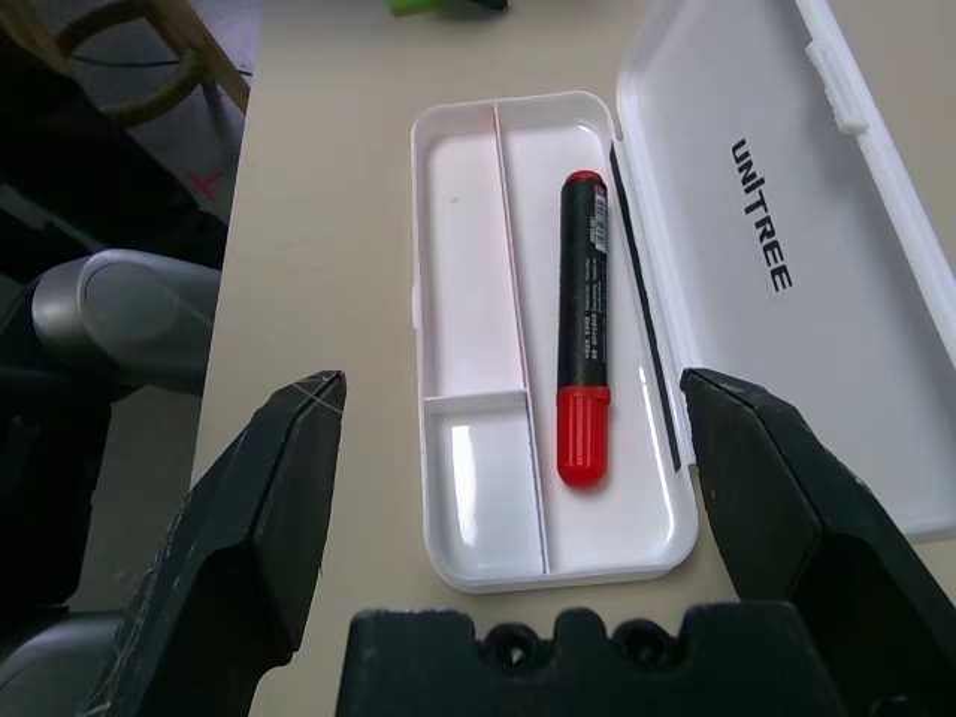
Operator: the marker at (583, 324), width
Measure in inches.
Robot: 0.6 inches
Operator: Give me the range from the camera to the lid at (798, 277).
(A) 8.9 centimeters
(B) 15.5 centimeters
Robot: B
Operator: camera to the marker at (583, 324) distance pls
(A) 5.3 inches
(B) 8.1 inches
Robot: B
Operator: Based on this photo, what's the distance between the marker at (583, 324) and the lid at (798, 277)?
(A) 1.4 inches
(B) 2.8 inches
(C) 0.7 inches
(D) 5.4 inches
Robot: B
